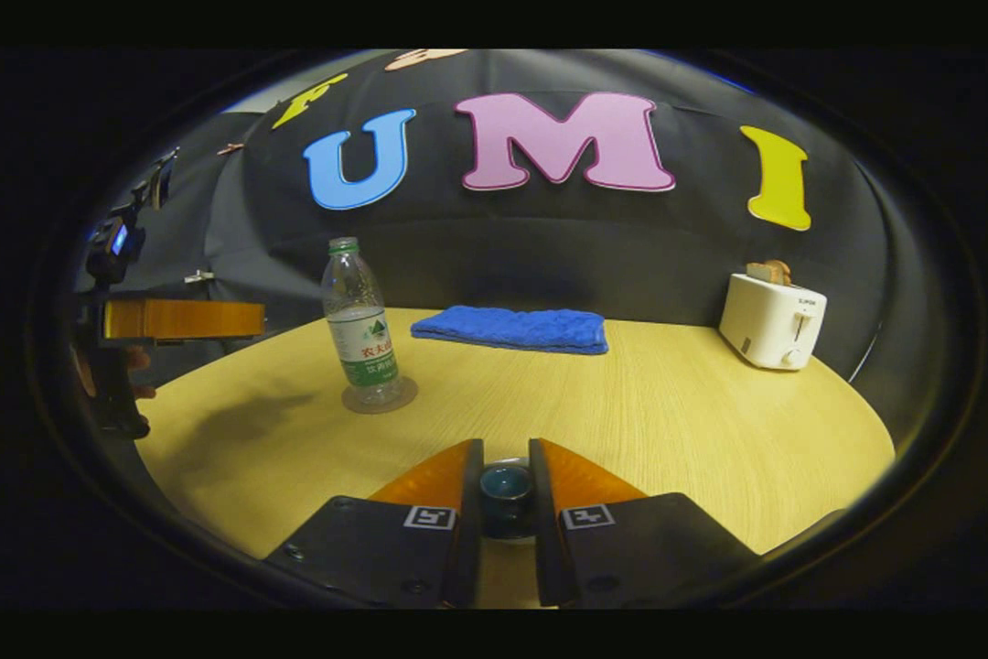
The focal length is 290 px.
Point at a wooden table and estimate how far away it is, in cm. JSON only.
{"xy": [668, 430], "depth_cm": 26.0}
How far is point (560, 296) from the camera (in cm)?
60.2
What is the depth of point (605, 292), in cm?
57.3
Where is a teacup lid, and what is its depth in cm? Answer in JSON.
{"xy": [508, 482], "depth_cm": 10.7}
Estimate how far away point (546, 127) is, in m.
0.403
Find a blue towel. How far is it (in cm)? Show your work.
Position in the image: (513, 328)
Endpoints: (414, 323), (605, 333)
Apparent size = sqrt((605 - 414)**2 + (333 - 323)**2) = 191 px
True size ~ 36.5 cm
Depth = focal length * true size / apparent size = 290 * 36.5 / 191 = 55.4 cm
